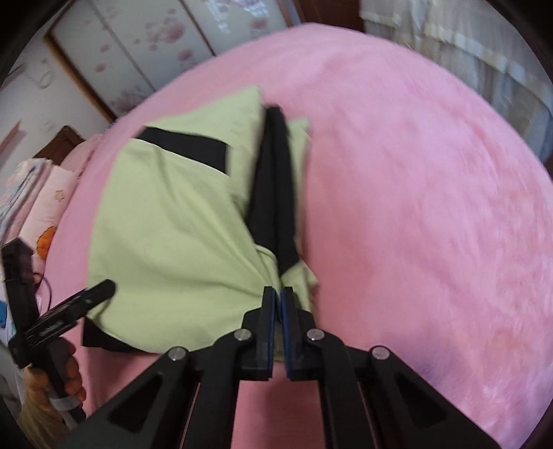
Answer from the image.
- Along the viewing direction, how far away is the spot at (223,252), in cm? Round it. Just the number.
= 13
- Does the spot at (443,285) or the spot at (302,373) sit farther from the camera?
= spot at (443,285)
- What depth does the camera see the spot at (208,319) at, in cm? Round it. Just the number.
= 12
